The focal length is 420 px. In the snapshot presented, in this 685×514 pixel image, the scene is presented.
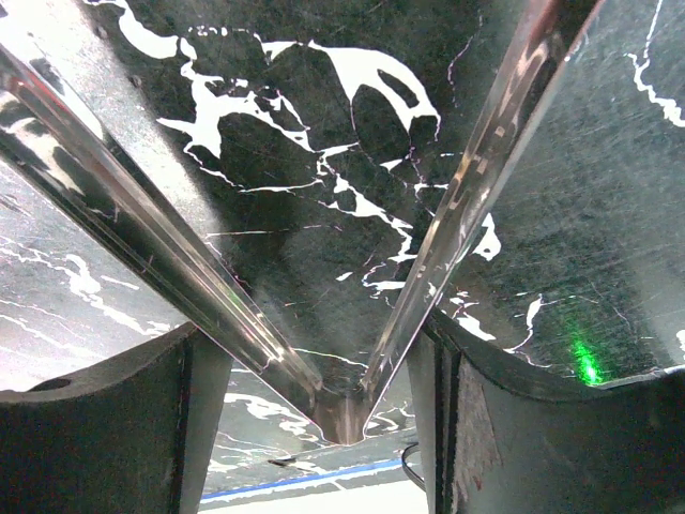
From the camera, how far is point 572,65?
8.1 centimetres

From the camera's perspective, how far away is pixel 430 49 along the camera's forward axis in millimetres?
79

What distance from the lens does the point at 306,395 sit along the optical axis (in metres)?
0.194

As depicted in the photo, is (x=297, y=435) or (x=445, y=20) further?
(x=297, y=435)

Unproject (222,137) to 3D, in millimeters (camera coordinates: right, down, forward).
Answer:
(-27, -28, 94)

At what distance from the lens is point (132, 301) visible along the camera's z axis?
0.482ft

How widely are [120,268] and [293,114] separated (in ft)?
0.263

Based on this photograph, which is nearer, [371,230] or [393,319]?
[371,230]

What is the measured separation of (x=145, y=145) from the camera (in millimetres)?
95

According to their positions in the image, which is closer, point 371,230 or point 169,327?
point 371,230

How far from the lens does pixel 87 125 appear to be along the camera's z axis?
9.1 cm

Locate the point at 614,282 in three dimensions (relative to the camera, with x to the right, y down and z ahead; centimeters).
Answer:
(8.9, 0.7, 13.7)

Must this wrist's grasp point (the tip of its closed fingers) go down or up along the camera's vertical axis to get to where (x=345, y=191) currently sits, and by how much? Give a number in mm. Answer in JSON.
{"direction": "up", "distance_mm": 34}

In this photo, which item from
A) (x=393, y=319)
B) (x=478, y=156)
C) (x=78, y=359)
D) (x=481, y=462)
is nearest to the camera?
(x=481, y=462)

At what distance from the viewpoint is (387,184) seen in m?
0.105

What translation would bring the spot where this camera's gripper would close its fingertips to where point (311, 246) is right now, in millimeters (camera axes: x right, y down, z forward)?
(-1, -21, -26)

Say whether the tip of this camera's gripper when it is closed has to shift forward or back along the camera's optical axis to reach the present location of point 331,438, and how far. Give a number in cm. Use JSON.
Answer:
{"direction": "forward", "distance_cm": 4.9}

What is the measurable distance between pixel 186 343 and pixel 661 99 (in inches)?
4.59

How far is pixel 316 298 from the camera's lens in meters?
0.145

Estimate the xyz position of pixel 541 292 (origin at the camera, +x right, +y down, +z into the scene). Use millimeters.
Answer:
(67, 11, 142)

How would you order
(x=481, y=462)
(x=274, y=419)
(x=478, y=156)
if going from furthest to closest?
(x=274, y=419) > (x=478, y=156) > (x=481, y=462)

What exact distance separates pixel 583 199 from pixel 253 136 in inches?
3.34

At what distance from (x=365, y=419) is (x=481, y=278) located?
10.0 centimetres

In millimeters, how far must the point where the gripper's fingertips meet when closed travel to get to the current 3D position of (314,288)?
12

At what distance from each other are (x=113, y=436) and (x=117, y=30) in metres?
0.070

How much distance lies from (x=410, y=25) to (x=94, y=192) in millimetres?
80

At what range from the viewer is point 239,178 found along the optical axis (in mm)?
103
